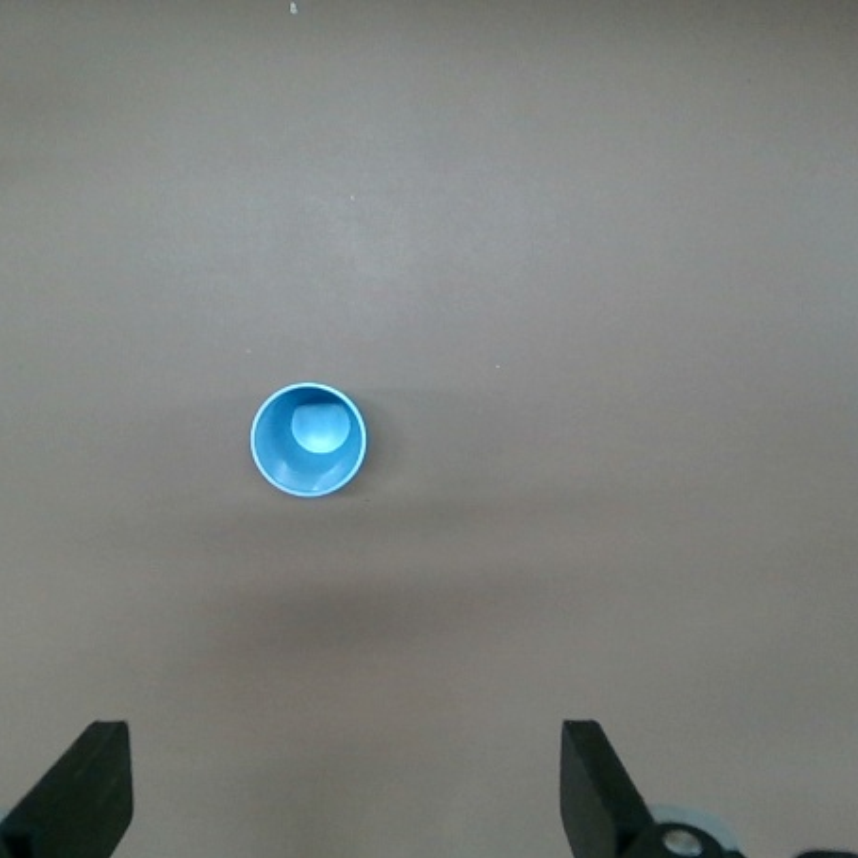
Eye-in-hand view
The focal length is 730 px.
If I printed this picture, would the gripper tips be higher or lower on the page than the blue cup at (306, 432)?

lower

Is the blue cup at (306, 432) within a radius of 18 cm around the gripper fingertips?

no

